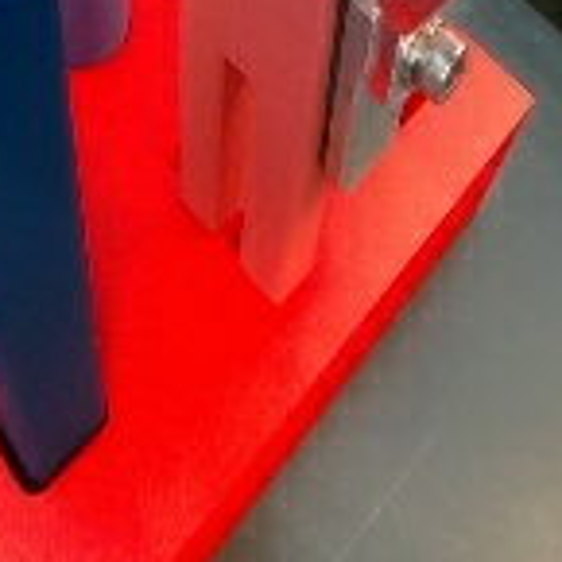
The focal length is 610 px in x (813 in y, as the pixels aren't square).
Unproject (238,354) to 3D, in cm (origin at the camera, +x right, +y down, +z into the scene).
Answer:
(-1.2, 1.5, 16.8)

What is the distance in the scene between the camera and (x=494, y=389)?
23.3 cm

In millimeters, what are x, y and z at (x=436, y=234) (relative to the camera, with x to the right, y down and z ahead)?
(51, -12, 205)

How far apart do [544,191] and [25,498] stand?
0.234m

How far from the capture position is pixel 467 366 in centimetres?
23.5

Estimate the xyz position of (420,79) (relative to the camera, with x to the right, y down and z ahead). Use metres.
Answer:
(0.024, -0.026, 0.105)

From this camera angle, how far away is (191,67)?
13.9 cm

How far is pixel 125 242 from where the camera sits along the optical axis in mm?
176

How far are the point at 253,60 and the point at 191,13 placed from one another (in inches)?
0.72

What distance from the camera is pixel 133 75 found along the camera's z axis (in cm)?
20.0

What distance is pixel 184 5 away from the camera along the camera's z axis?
0.423ft

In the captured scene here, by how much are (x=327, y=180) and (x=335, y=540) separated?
99 mm

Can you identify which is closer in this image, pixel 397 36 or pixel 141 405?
pixel 397 36

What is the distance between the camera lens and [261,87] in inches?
4.92

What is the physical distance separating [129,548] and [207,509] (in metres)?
0.019

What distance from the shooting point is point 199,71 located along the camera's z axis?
13.8cm

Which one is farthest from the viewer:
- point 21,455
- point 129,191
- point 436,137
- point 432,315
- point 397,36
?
point 432,315

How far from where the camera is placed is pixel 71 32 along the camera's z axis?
0.190 m

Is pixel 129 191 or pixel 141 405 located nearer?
pixel 141 405

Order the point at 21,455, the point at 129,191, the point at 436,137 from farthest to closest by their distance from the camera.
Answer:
the point at 436,137, the point at 129,191, the point at 21,455

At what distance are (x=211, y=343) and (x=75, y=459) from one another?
0.042 meters

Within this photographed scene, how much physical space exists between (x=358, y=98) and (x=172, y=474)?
3.32 inches

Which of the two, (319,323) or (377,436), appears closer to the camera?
(319,323)
